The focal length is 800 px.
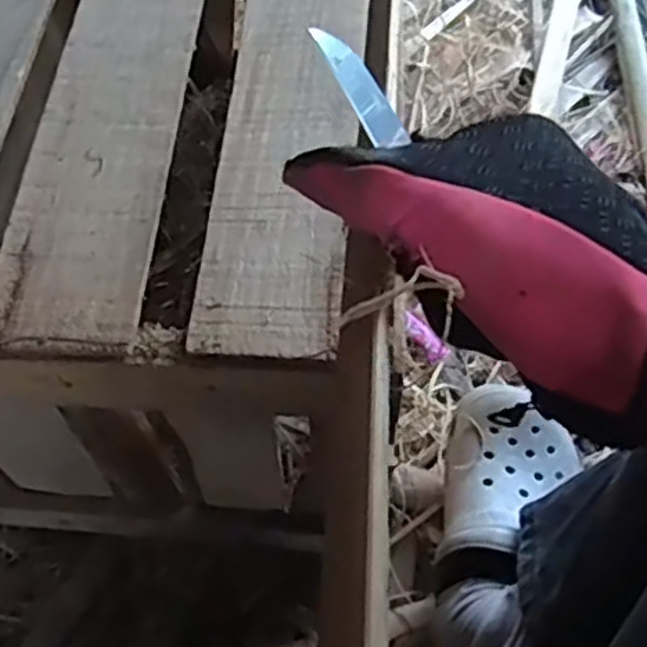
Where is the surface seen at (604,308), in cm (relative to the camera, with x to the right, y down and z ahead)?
(8.3, -0.5, 24.9)

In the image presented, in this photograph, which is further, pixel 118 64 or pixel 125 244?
pixel 118 64

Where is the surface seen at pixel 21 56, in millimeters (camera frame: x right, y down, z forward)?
(-219, -194, 546)

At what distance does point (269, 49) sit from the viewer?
54.4 cm

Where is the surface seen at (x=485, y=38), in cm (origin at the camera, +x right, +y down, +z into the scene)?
(21.7, -39.0, 109.1)

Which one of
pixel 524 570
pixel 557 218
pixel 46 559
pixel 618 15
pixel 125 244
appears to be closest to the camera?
pixel 557 218

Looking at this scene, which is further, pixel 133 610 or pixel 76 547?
pixel 76 547

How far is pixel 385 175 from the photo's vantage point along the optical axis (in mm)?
257

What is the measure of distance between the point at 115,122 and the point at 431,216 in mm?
319

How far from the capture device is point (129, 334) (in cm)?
42.4

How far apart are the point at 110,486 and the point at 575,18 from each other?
889mm

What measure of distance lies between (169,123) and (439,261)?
1.009ft

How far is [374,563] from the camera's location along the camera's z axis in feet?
0.677

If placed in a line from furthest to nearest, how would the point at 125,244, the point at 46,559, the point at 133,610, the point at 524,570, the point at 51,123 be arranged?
the point at 46,559
the point at 133,610
the point at 524,570
the point at 51,123
the point at 125,244

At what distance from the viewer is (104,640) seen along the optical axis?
699mm

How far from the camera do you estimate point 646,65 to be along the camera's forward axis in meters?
1.100

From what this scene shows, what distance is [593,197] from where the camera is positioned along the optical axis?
261mm

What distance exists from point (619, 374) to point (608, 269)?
0.033 m

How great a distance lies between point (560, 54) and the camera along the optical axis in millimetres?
1085

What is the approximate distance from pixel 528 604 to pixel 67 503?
0.378 meters

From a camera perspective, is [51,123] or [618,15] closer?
[51,123]

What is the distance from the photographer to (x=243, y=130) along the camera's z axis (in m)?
0.506

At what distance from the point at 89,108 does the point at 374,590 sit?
410mm
